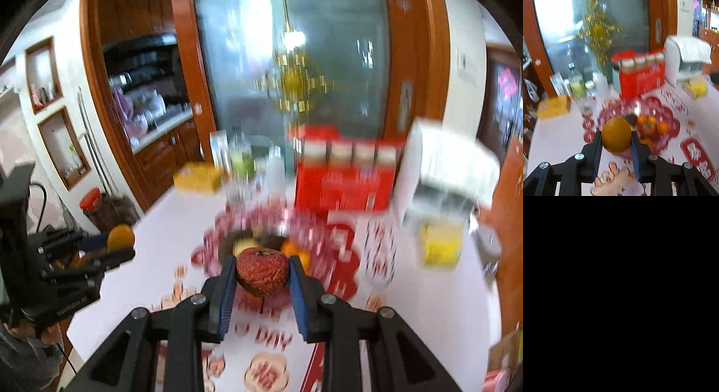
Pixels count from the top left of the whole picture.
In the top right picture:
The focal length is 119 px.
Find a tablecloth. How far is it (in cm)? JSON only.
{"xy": [711, 128], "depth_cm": 40.3}
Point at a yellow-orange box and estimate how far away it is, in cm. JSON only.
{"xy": [553, 107], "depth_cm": 54.7}
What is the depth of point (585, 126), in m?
0.503
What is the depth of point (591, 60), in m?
0.630
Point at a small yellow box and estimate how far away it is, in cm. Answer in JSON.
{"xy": [696, 88], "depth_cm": 53.1}
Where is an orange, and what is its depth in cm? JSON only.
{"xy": [616, 137], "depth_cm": 10.5}
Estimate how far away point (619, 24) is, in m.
0.523
